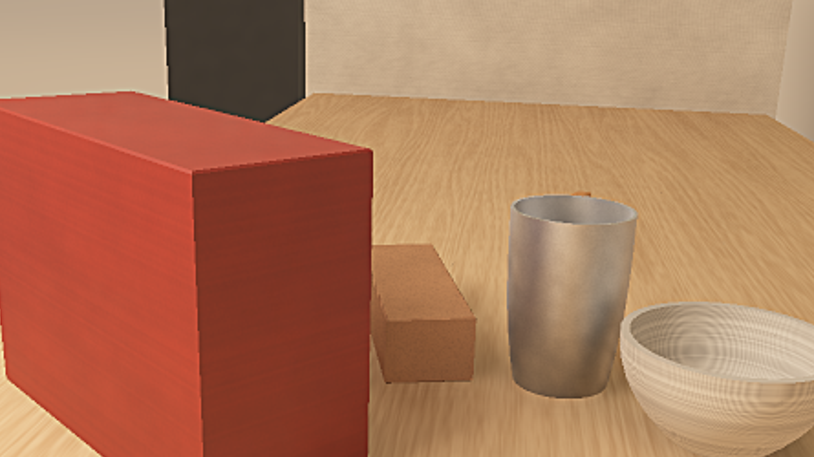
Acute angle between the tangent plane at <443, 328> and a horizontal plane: 88°
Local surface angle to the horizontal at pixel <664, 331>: 78°
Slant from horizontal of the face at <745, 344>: 72°
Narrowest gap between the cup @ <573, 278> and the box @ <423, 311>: 1.4 centimetres
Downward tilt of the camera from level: 15°
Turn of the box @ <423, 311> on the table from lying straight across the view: 82°
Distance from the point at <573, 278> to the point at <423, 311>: 6.7 centimetres
